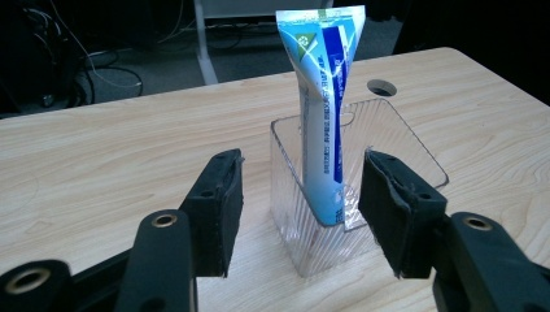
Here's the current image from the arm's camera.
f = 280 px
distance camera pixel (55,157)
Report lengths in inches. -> 12.6 inches
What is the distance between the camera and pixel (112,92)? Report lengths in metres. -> 1.399 metres
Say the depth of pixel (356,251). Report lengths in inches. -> 9.7 inches
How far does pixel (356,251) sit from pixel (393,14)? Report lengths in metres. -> 2.527 metres
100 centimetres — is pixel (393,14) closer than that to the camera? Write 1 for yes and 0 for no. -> 0
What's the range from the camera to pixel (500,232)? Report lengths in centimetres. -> 6.1 centimetres
